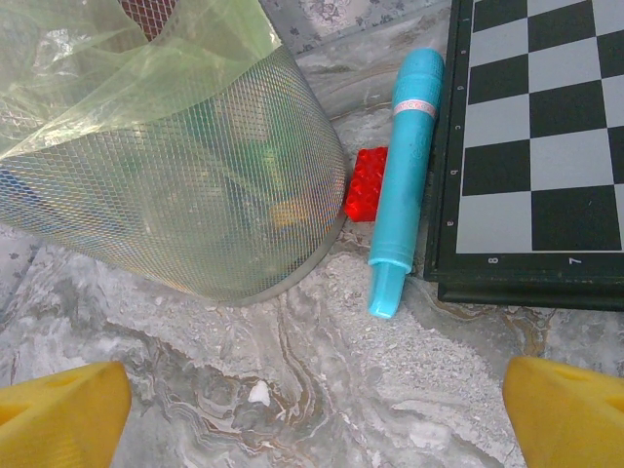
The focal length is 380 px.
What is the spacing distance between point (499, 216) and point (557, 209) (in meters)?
0.030

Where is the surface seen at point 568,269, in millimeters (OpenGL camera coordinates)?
(134, -18, -197)

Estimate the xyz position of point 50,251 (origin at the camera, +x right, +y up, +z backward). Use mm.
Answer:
(-426, -27, -611)

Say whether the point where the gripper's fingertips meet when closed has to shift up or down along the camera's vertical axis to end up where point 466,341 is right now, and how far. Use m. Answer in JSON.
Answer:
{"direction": "down", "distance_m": 0.034}

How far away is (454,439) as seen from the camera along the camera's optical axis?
0.731 feet

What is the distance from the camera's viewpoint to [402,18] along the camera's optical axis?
44.7 centimetres

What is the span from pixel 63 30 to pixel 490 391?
27.2 centimetres

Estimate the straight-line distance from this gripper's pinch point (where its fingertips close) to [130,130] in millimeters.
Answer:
151

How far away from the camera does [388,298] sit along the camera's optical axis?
10.31 inches

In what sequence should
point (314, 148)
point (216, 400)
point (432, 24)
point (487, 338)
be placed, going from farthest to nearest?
1. point (432, 24)
2. point (216, 400)
3. point (314, 148)
4. point (487, 338)

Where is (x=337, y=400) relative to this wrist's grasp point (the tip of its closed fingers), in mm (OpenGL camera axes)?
(16, -82, -175)

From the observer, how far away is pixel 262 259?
29.5cm

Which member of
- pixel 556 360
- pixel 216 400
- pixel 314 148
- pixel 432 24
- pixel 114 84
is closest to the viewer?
pixel 114 84

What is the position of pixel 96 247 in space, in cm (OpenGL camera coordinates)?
(-14.3, -0.8, -25.0)

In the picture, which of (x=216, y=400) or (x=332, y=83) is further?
(x=332, y=83)

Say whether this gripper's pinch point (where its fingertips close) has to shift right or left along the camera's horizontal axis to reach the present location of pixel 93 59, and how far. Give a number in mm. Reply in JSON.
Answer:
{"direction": "left", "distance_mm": 88}

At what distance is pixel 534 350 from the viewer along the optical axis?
0.224 meters

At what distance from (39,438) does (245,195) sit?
7.52 inches

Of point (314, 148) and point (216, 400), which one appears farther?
point (216, 400)

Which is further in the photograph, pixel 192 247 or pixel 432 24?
pixel 432 24

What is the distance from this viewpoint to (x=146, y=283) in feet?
1.450

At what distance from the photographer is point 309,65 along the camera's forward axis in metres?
0.484

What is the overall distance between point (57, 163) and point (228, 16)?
0.359 feet

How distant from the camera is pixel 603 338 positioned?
0.210 meters

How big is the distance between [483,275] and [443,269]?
23 mm

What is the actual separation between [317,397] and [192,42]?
0.784 feet

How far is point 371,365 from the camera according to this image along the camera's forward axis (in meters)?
0.268
